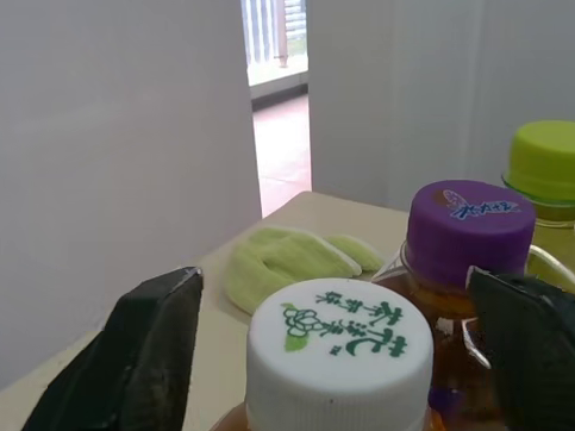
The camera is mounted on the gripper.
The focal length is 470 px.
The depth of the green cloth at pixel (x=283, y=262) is 22.7 in.
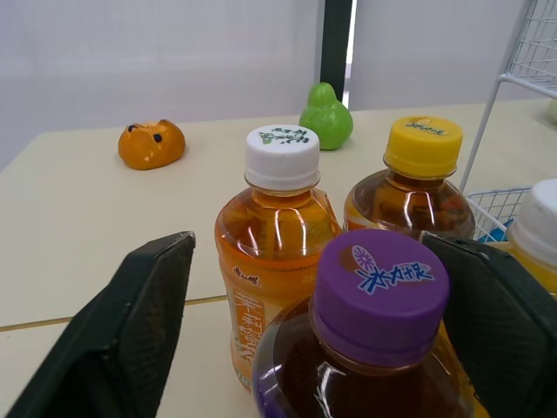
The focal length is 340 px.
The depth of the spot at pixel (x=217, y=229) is 5.9 in.
